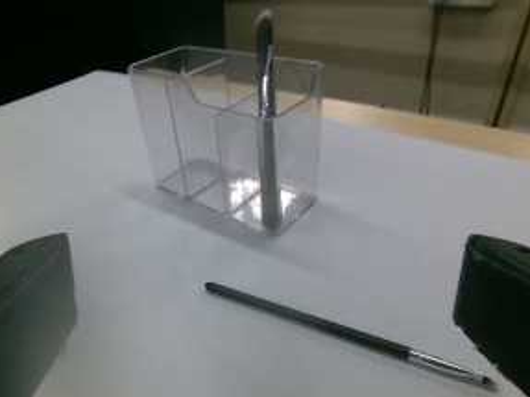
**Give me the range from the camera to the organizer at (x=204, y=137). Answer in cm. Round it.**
26

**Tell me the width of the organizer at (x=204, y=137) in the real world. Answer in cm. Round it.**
13

